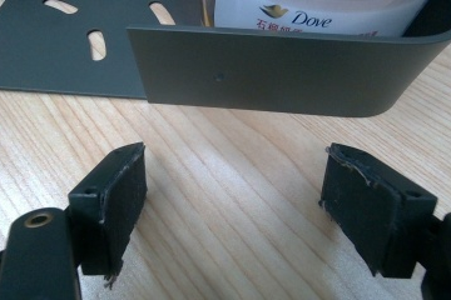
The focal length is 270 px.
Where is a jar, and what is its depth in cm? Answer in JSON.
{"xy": [318, 15], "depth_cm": 8.7}
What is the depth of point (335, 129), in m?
0.12
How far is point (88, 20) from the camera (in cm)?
15.3
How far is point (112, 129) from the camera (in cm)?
12.0
